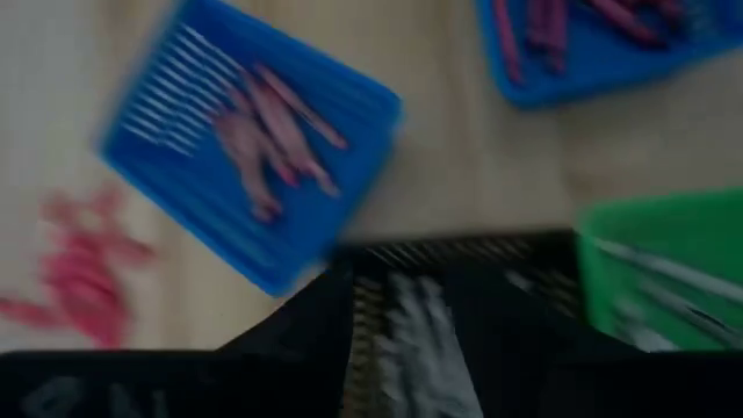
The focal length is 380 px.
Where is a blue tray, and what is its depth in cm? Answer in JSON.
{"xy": [160, 149], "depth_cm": 24.7}
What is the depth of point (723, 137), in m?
0.19
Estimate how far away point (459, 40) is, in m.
0.23
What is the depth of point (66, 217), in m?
0.30
